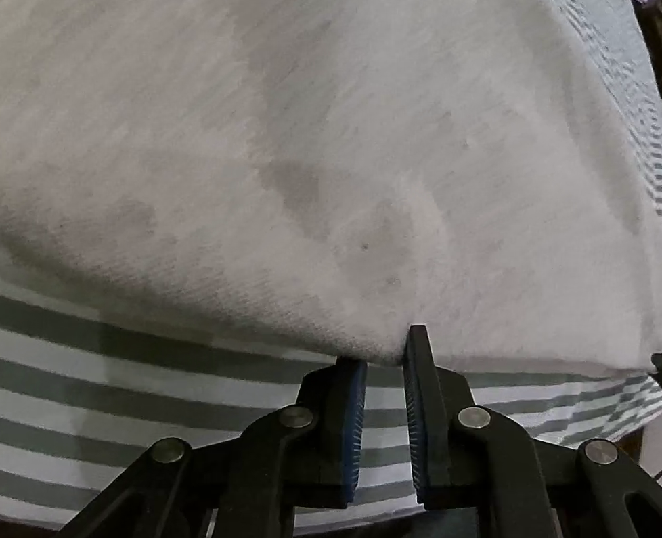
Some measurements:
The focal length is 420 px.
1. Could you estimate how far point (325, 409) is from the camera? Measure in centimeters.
8.7cm.
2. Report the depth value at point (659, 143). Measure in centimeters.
53.5cm.
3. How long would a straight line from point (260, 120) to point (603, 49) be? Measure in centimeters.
54.5cm.
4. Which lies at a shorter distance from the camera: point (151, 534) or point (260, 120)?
Point (151, 534).
